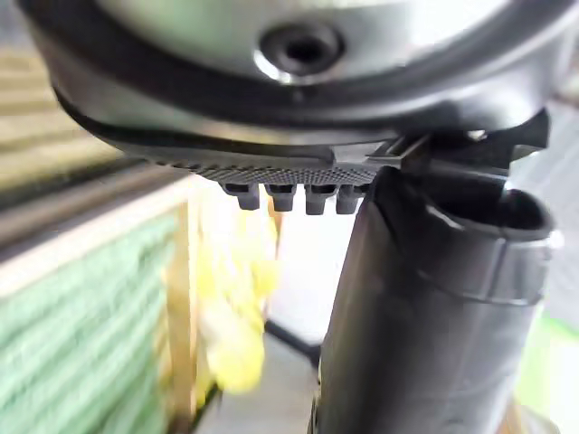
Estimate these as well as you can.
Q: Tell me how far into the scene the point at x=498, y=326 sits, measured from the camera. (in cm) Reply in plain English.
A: The point at x=498, y=326 is at a depth of 4.8 centimetres.
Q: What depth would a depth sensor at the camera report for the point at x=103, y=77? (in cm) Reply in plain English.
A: From where the picture was taken, the point at x=103, y=77 is about 4.5 centimetres away.
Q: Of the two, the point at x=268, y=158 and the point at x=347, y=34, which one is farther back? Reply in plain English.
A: Of the two, the point at x=268, y=158 and the point at x=347, y=34, the farther is the point at x=268, y=158.
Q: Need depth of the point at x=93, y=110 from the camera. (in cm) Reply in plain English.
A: The range from the camera to the point at x=93, y=110 is 5.2 centimetres.
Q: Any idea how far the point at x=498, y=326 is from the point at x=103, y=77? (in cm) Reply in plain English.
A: In the real scene, the point at x=498, y=326 and the point at x=103, y=77 are separated by 8.1 centimetres, point to point.
